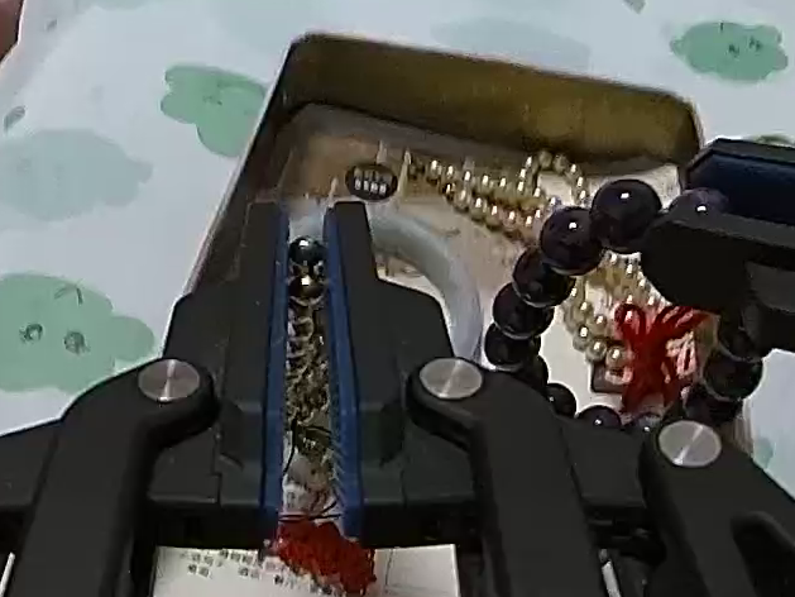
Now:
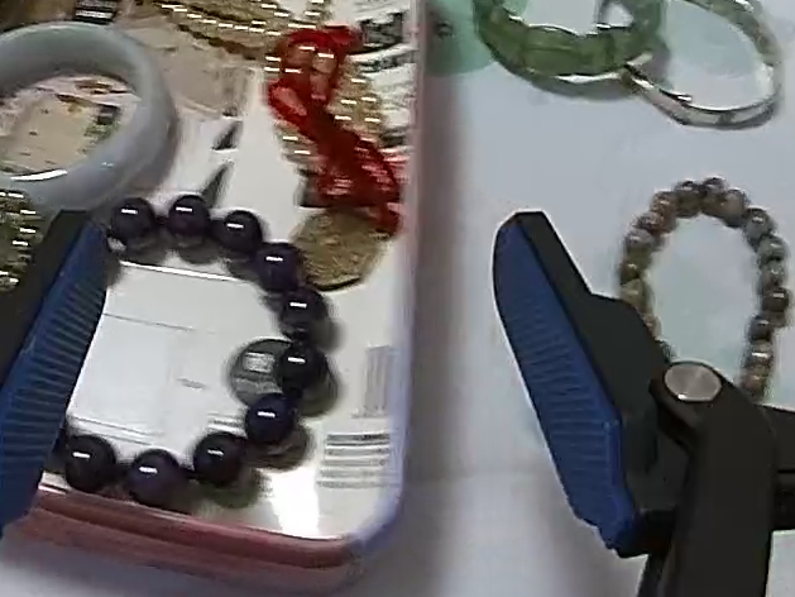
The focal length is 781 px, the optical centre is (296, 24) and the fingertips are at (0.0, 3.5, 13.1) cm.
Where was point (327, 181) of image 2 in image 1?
[611, 370]
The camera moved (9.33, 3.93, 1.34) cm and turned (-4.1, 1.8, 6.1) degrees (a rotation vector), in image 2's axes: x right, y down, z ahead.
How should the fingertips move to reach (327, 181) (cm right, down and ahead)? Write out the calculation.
Same point in image 1: (611, 370)
Lens distortion: too large to triangulate
Depth ≈ 19.8 cm
Right of the camera = (x - centre x) * depth / focal length = (327 - 296) * 19.8 / 781 = 0.8 cm
Down from the camera = (y - centre y) * depth / focal length = (181 - 24) * 19.8 / 781 = 4.0 cm
Offset = (right, down, depth) - fingertips = (0.8, 4.0, 19.8) - (0.0, 3.5, 13.1) = (0.8, 0.5, 6.7) cm
If I closed now, would that point be between the fingertips? no
